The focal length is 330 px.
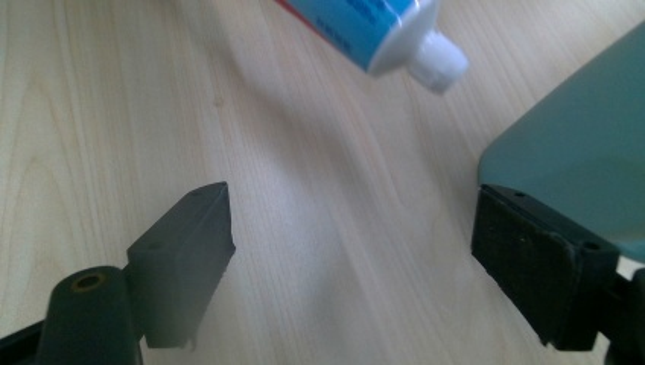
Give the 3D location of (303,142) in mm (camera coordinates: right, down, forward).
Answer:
(-10, -21, 176)

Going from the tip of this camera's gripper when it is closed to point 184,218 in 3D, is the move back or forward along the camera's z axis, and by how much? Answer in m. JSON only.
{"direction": "back", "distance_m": 0.037}

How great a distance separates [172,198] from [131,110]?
0.163 feet

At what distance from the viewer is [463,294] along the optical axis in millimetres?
168

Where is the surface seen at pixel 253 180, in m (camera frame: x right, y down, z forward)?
(-0.033, -0.001, 0.161)

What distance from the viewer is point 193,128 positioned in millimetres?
163

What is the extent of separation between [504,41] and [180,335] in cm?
29.1

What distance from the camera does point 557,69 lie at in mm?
260

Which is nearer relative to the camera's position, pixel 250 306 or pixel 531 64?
pixel 250 306

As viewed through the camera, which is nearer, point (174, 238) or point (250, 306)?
point (174, 238)

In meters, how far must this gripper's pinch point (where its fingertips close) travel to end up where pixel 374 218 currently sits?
0.062

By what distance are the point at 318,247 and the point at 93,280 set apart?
105 millimetres

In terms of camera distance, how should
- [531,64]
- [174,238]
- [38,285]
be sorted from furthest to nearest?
[531,64]
[38,285]
[174,238]

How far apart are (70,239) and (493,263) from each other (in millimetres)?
153

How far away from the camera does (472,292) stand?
16.9 centimetres

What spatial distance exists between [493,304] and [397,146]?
98 mm

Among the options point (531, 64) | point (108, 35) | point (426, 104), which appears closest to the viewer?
point (108, 35)

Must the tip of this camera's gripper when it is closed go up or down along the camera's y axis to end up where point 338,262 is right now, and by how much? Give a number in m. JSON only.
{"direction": "down", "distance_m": 0.032}

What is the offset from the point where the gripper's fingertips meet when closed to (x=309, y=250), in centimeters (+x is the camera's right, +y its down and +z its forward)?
(-1.5, 2.6, 4.4)

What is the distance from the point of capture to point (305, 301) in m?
0.147

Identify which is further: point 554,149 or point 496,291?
point 496,291

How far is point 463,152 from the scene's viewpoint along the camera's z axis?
20.2 cm

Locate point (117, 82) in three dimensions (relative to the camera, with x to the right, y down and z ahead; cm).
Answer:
(-10.1, -4.9, 16.2)

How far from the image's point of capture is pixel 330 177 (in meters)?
0.173

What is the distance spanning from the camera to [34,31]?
0.161 meters

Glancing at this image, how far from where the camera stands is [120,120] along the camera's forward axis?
155 millimetres

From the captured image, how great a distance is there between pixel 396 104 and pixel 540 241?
14.5 centimetres
